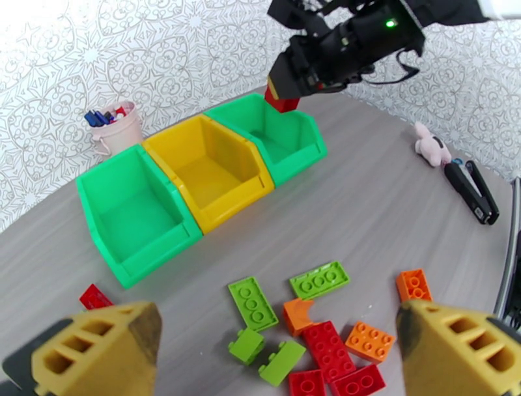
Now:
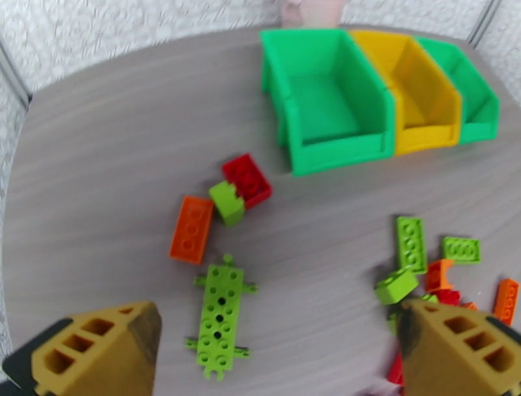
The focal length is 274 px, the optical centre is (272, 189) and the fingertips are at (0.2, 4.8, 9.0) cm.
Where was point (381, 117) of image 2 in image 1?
[176, 208]
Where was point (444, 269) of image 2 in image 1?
[291, 312]
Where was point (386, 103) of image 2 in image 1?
[172, 195]
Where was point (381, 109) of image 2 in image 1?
[173, 201]
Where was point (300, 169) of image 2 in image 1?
[125, 282]
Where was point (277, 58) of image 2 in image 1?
[85, 199]
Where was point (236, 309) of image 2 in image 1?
out of view
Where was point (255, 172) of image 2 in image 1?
[101, 296]
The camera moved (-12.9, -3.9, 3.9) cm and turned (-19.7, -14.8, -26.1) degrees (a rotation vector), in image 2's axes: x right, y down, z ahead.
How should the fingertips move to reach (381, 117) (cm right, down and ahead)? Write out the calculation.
Match in image 1: (176, 208)
Lens distortion: too large to triangulate
Depth by eye ~ 27.6 cm
Right of the camera ~ 12.0 cm
Down from the camera ~ -7.9 cm
From the fingertips = (right, down, depth) - fingertips = (12.0, -7.9, 27.6) - (0.2, 4.8, 9.0) = (11.8, -12.7, 18.6) cm
Would closing now pinch that exact spot? no
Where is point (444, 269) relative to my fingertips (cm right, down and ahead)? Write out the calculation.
Match in image 1: (291, 312)
Lens distortion: too large to triangulate
Depth by eye ~ 23.2 cm
Right of the camera ~ 18.0 cm
Down from the camera ~ 8.4 cm
From the fingertips = (right, down, depth) - fingertips = (18.0, 8.4, 23.2) - (0.2, 4.8, 9.0) = (17.8, 3.6, 14.2) cm
Would closing now pinch that exact spot? no
